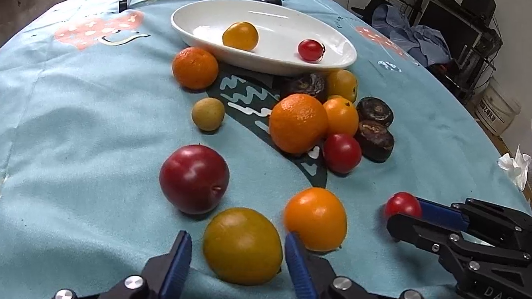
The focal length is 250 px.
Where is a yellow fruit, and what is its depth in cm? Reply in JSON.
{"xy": [240, 243], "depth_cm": 10.6}
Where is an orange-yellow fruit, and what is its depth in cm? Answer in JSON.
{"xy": [313, 212], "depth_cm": 12.5}
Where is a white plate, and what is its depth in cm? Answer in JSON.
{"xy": [200, 23], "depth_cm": 31.0}
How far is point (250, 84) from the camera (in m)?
0.232
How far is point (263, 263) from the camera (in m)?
0.107
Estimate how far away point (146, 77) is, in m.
0.225
